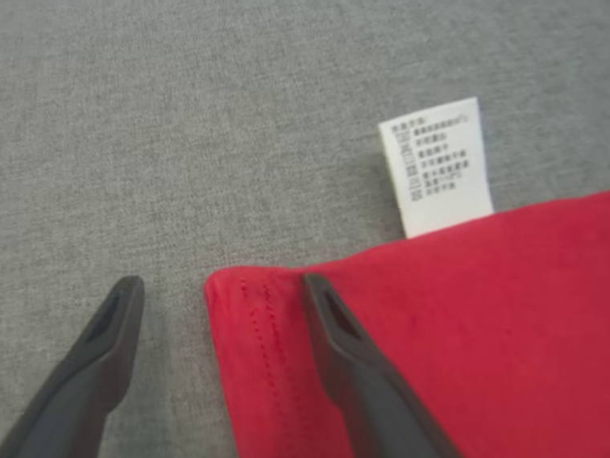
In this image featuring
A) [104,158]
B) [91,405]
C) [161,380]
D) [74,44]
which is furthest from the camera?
[74,44]

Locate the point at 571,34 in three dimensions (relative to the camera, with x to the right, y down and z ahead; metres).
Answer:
(0.097, -0.072, 0.166)

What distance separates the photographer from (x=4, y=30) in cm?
16.0

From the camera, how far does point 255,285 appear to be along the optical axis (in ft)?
0.353

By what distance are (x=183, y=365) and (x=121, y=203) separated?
5.5 cm

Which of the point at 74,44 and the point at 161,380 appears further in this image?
the point at 74,44

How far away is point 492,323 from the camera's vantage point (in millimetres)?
109

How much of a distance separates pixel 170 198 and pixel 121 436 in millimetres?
69

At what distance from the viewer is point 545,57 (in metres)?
0.158

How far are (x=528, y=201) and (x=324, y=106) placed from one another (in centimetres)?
6.8

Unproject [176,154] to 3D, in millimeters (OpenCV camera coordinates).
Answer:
(-42, -25, 128)

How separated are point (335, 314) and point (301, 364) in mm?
20

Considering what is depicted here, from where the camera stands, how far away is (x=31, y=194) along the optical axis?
117mm

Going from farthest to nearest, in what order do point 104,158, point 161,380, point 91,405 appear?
point 104,158 > point 161,380 > point 91,405

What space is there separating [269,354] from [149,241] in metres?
0.048

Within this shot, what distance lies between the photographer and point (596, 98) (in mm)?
150

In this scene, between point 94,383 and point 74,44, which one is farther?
point 74,44

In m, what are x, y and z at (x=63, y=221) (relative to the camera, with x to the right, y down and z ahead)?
(-0.075, -0.003, 0.113)

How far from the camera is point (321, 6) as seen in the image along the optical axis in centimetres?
16.9

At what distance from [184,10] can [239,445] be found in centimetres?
16.8

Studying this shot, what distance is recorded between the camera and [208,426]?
3.61 inches

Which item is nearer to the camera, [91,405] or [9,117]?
[91,405]

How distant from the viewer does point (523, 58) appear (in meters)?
0.157
